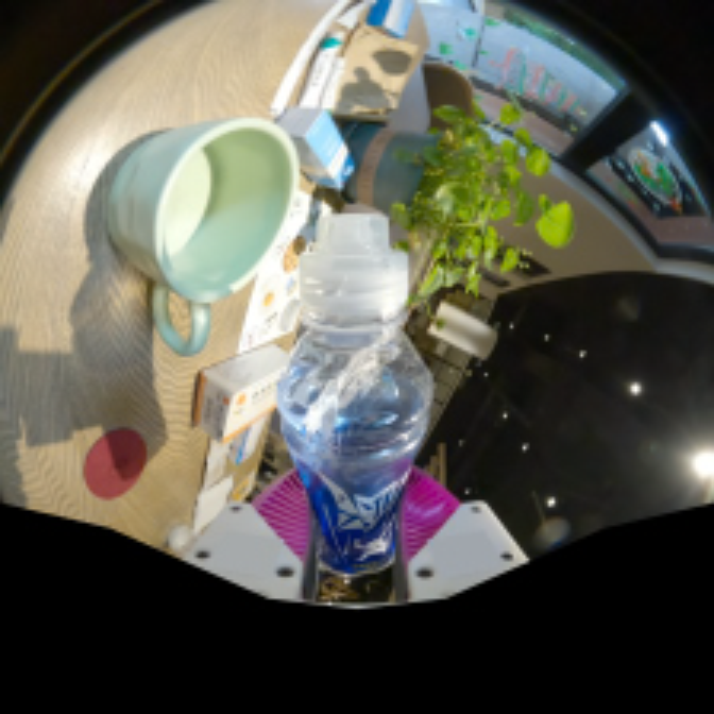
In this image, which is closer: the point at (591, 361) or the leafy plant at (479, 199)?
The leafy plant at (479, 199) is closer to the camera.
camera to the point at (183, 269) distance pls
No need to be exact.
Around 14 cm.
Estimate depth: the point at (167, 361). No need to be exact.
Close to 21 cm.
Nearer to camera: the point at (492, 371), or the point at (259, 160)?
The point at (259, 160) is closer to the camera.
